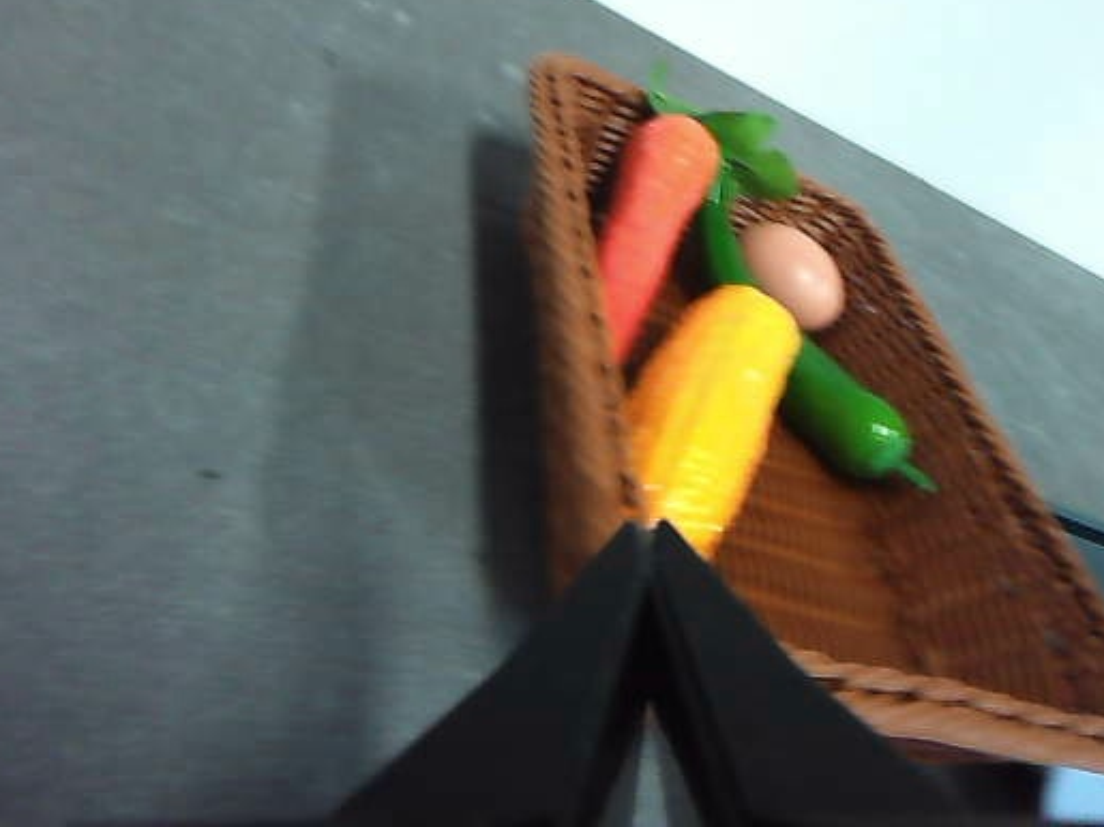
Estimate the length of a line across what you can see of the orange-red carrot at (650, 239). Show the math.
Actual size ≈ 2.9 cm
Edges: (608, 218), (675, 251)
Size in the image = √((675 − 608)² + (251 − 218)²) = 75 px
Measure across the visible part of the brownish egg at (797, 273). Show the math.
Actual size ≈ 5.7 cm
Edges: (751, 227), (839, 315)
Size in the image = √((839 − 751)² + (315 − 227)²) = 124 px
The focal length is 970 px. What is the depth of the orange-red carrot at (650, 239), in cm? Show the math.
Depth = focal length × actual size ÷ size in the image = 970 × 2.9 ÷ 75 = 37.5 cm
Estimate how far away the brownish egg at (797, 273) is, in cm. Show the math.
Depth = focal length × actual size ÷ size in the image = 970 × 5.7 ÷ 124 = 44.6 cm
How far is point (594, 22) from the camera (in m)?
0.68
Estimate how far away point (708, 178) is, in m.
0.41
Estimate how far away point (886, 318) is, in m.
0.44
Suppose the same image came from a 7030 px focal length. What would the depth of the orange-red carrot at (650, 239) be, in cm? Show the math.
Depth = focal length × actual size ÷ size in the image = 7030 × 2.9 ÷ 75 = 271.8 cm
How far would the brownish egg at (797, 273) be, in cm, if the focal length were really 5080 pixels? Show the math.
Depth = focal length × actual size ÷ size in the image = 5080 × 5.7 ÷ 124 = 233.5 cm
